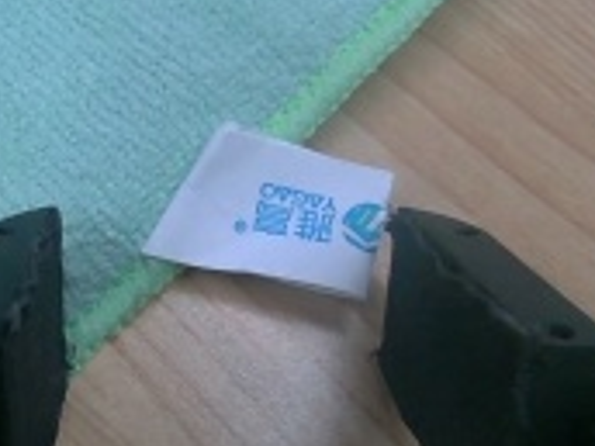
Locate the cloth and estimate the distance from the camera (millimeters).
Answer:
(53,1), 127 millimeters

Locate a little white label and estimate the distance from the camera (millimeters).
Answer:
(271,212), 107 millimeters

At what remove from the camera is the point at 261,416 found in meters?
0.107

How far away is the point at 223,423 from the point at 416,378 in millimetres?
32

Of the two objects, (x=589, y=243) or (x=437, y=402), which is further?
(x=589, y=243)

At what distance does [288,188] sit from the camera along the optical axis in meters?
0.102

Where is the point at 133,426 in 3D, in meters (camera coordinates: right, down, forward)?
(-0.023, 0.029, 0.104)

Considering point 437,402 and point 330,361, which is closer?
point 437,402

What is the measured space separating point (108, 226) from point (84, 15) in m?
0.041

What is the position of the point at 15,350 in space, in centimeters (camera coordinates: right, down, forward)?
(-2.6, 1.2, 6.7)

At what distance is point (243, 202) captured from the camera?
110 mm

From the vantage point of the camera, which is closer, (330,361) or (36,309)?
(36,309)

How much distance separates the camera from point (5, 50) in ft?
0.400

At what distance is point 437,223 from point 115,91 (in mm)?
59

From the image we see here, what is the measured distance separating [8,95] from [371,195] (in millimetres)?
62

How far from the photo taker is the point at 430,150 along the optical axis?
12.9cm

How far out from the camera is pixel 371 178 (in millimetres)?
106

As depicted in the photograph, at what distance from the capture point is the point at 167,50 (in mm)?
126

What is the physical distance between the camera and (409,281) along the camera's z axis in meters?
0.090
